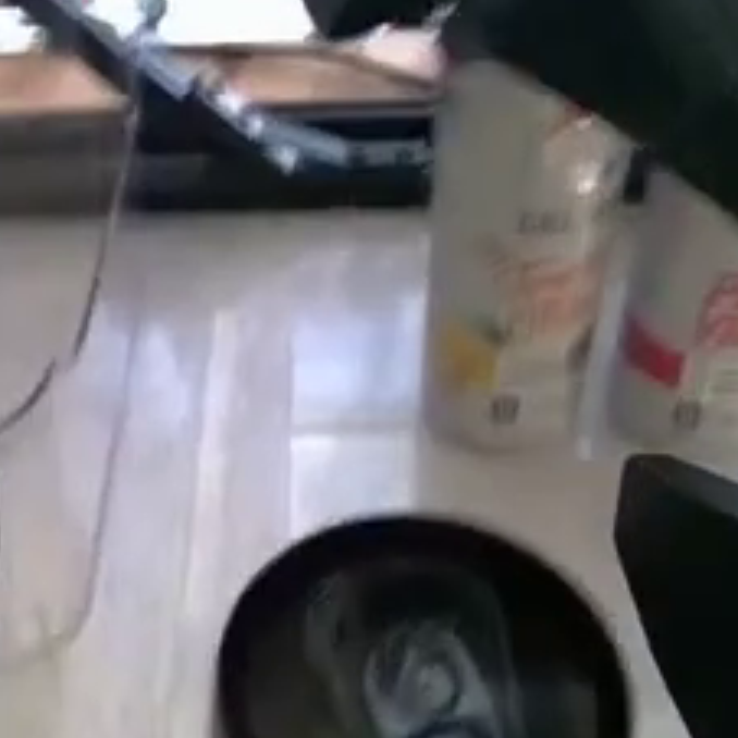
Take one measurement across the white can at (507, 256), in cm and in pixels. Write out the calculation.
Real span ≈ 5.2 cm
Opposite edges: (432, 245), (603, 272)
Apparent span = √((603 − 432)² + (272 − 245)²) = 173 px
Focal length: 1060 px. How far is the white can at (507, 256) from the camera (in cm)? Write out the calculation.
Depth = focal length × real span / apparent span = 1060 × 5.2 / 173 = 31.9 cm
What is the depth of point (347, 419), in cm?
39.1
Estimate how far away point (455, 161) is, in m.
0.309
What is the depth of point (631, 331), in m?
0.350
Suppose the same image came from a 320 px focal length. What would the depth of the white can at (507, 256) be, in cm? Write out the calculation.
Depth = focal length × real span / apparent span = 320 × 5.2 / 173 = 9.6 cm
